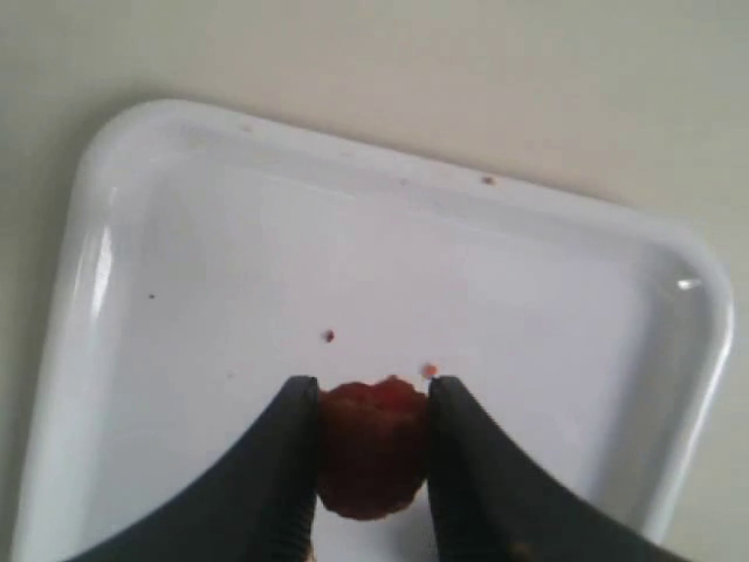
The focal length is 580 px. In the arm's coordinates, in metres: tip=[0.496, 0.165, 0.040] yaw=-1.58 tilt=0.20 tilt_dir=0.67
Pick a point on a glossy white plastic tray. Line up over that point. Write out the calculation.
Glossy white plastic tray: pixel (229, 237)
Going straight down, the gripper lands at: (370, 411)
Offset right in the image ≈ -0.052 m
Offset up in the image ≈ 0.024 m
Image right, in the arm's axes = (cos(yaw), sin(yaw)) = (cos(-1.58), sin(-1.58)) = (-0.009, -1.000)
Image up, in the arm's axes = (-sin(yaw), cos(yaw)) = (1.000, -0.009)
Move = offset right × image right + offset up × image up = -0.052 × (-0.009, -1.000) + 0.024 × (1.000, -0.009) = (0.024, 0.052) m
New position = tip + move = (0.496, 0.165) + (0.024, 0.052) = (0.520, 0.217) m
Length of the move = √(0.024² + 0.052²) = 0.057 m
Lined up before the move (within 0.02 m)? 0.057 ≥ 0.02, so no
